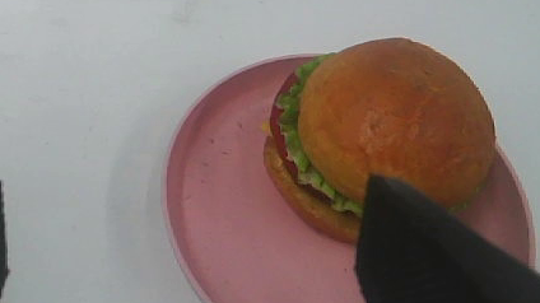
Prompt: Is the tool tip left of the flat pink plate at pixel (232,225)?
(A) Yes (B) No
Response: A

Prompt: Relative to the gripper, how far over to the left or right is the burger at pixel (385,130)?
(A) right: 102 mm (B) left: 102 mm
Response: A

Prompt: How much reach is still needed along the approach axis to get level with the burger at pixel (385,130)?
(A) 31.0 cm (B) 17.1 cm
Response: B

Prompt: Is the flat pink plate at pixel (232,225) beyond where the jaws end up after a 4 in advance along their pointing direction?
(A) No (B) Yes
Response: B

